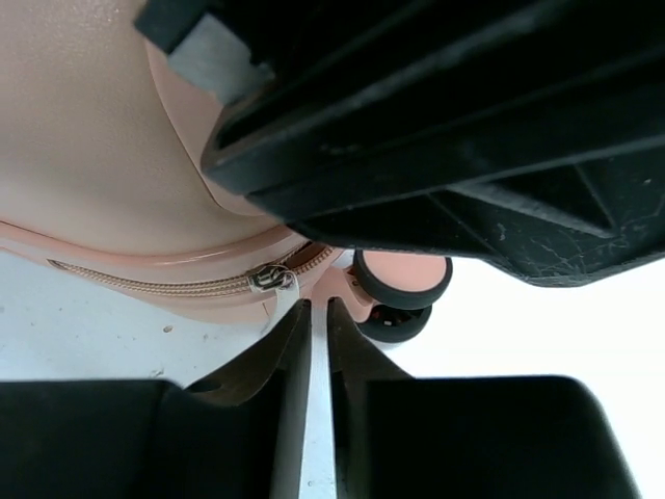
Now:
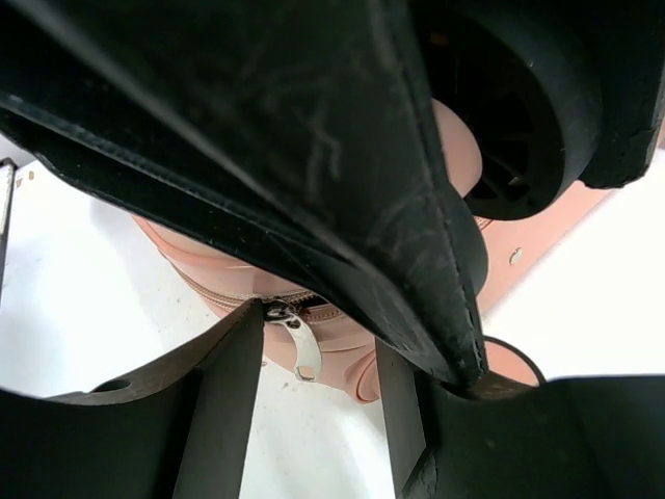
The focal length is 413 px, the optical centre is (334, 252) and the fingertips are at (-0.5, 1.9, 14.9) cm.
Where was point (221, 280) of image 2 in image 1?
[225, 267]
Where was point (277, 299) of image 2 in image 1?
[269, 266]
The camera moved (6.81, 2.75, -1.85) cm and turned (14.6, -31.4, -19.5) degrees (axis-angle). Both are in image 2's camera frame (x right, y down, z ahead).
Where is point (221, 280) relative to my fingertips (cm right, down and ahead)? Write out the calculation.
Match in image 1: (225, 267)
Lens distortion: small
With the camera's turn undone = (225, 267) rotated by (-14.6, 31.4, 19.5) degrees = (436, 377)
Parallax in x = 436 - 221 = 215 px
Pixels from centre = 436 - 334 = 102 px
Depth = (focal length × move right - pixels from centre × move ahead) / parallax = (413 × 6.81 - 102 × (-1.85)) / 215 = (2812.53 - (-188.7)) / 215 = 3001.23 / 215 = 14.0 cm
Right of the camera = (x - centre x) × depth / focal length = (221 - 334) × 14.0 / 413 = -3.8 cm
Down from the camera = (y - centre y) × depth / focal length = (280 - 252) × 14.0 / 413 = 0.9 cm
Offset = (right, down, depth) - fingertips = (-3.8, 0.9, 14.0) - (-0.5, 1.9, 14.9) = (-3.3, -1.0, -0.9) cm
Would closing now pinch that exact spot? maybe
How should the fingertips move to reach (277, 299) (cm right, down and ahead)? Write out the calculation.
Match in image 1: (269, 266)
Lens distortion: small
With the camera's turn undone = (269, 266) rotated by (-14.6, 31.4, 19.5) degrees = (482, 396)
Parallax in x = 482 - 277 = 205 px
Pixels from centre = 482 - 334 = 148 px
Depth = (focal length × move right - pixels from centre × move ahead) / parallax = (413 × 6.81 - 148 × (-1.85)) / 205 = (2812.53 - (-273.8)) / 205 = 3086.33 / 205 = 15.1 cm
Right of the camera = (x - centre x) × depth / focal length = (277 - 334) × 15.1 / 413 = -2.1 cm
Down from the camera = (y - centre y) × depth / focal length = (299 - 252) × 15.1 / 413 = 1.7 cm
Offset = (right, down, depth) - fingertips = (-2.1, 1.7, 15.1) - (-0.5, 1.9, 14.9) = (-1.6, -0.2, 0.2) cm
Would closing now pinch that exact spot? yes
